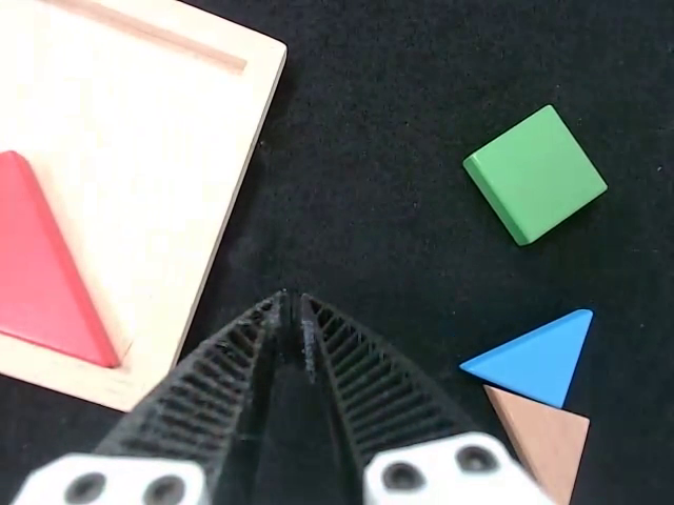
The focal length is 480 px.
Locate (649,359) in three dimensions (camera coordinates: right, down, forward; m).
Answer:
(0.112, 0.040, 0.169)

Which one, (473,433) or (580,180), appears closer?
(473,433)

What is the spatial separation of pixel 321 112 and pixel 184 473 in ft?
0.405

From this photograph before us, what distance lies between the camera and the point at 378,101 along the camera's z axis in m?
0.168

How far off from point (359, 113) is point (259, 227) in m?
0.053

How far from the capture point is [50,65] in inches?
6.02

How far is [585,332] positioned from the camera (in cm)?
15.9

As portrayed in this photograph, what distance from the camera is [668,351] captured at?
0.170m

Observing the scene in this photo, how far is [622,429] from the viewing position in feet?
0.538

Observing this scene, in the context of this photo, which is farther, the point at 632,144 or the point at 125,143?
the point at 632,144

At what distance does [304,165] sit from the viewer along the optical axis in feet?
0.529

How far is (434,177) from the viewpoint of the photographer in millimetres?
167

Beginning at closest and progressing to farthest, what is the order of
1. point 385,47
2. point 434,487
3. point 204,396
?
point 434,487 < point 204,396 < point 385,47

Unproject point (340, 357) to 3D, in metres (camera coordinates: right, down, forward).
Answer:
(0.002, 0.026, 0.109)

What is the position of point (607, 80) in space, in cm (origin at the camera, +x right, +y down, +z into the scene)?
(10.4, -6.2, 18.1)

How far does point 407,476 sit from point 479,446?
0.013 meters

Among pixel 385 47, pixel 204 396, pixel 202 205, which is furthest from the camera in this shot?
pixel 385 47

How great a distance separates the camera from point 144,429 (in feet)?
0.280

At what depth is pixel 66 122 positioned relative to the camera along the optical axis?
0.151 m

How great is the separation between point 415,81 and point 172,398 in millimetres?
133

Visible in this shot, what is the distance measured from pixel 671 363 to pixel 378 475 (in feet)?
0.486

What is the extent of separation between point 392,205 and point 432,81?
0.048m

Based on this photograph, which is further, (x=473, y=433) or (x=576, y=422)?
(x=576, y=422)
